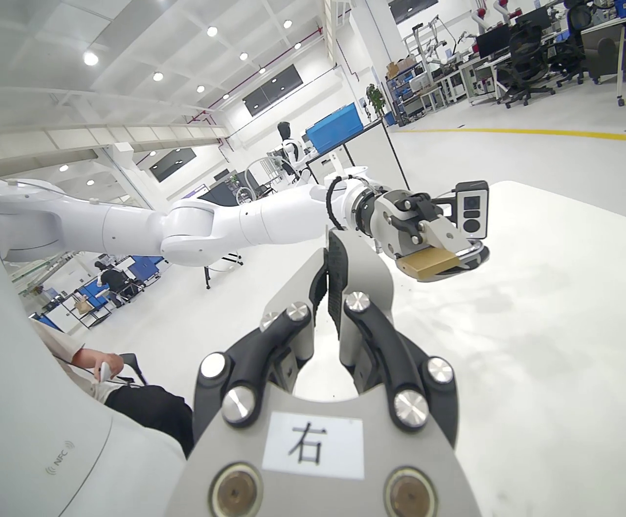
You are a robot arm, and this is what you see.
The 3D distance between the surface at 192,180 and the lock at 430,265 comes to seven hundred sixty-one centimetres.
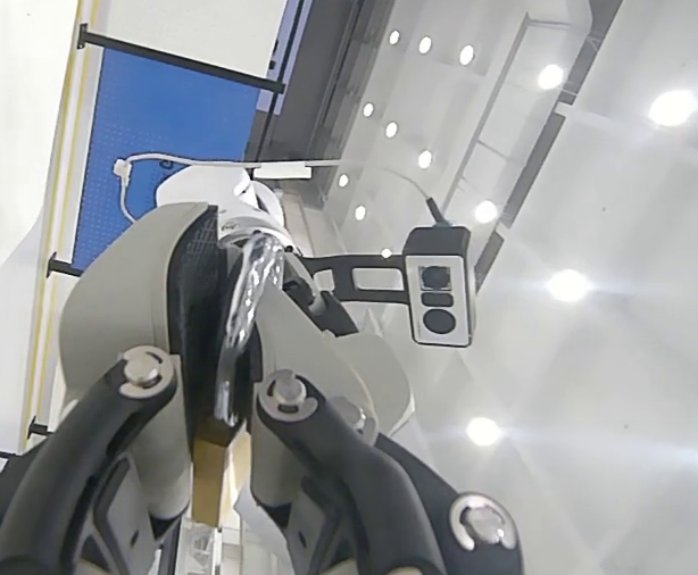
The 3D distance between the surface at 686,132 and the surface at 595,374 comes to two hundred ninety-seven centimetres.
